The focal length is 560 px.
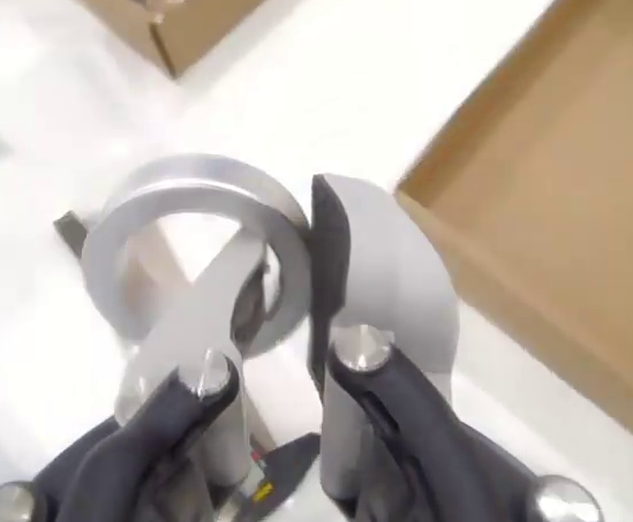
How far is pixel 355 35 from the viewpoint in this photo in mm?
418

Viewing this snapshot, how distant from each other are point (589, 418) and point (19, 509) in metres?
0.35

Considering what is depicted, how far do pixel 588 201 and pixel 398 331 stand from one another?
1.097 ft

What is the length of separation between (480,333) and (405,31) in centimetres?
23.2

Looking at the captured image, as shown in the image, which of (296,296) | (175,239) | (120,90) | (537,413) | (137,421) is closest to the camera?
(137,421)

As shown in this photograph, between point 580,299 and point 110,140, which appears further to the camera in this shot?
point 110,140

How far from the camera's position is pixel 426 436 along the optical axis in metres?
0.08

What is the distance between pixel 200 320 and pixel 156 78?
35.8 cm

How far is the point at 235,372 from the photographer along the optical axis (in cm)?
9.0

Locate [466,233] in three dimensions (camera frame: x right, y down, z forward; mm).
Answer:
(97, -17, 375)

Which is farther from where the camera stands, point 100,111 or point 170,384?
point 100,111

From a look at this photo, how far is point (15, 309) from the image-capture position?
366 millimetres

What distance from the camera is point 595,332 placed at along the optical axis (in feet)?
1.17

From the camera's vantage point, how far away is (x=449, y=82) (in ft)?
1.33

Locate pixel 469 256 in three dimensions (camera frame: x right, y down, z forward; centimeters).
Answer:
(8.1, -0.2, 30.5)

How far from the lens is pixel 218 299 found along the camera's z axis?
0.10 meters

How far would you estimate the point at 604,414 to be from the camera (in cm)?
34.5

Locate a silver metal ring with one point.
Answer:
[150,242]
